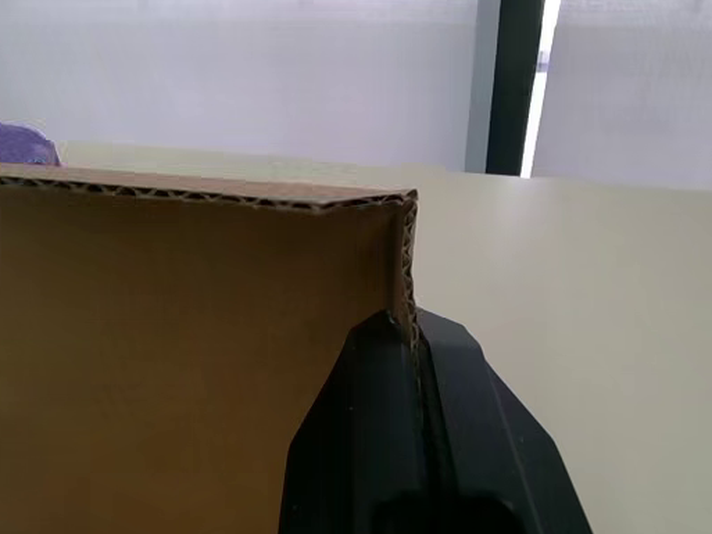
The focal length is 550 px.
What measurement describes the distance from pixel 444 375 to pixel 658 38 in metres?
0.650

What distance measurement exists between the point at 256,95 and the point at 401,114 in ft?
0.657

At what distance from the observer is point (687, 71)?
23.26 inches

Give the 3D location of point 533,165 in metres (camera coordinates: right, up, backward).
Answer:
(0.228, 0.131, -0.701)

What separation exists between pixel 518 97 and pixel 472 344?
63.0cm

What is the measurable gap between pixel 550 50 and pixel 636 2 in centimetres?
9.3

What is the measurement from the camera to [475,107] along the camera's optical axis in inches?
26.31

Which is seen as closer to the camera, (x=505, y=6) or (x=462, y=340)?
(x=462, y=340)

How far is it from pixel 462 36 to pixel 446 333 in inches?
24.32

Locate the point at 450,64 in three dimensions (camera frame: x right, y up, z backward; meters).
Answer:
(0.111, 0.240, -0.646)

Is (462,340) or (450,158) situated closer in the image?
(462,340)

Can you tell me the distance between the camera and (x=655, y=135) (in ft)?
2.101

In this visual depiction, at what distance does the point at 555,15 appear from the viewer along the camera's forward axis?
588 millimetres

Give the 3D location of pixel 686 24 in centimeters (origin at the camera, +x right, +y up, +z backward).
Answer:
(34.5, 25.4, -56.4)

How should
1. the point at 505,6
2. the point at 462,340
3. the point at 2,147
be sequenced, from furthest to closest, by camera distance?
the point at 505,6 > the point at 2,147 > the point at 462,340

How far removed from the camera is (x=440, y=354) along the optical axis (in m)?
0.074

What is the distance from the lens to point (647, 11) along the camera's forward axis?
56.5 centimetres

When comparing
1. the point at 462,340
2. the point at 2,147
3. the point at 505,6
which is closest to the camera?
the point at 462,340

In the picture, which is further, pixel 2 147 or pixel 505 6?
pixel 505 6

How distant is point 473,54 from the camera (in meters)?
0.632

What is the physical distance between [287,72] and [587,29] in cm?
36.0

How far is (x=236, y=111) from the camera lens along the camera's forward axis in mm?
759

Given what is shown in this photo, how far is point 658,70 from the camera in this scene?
0.597 m
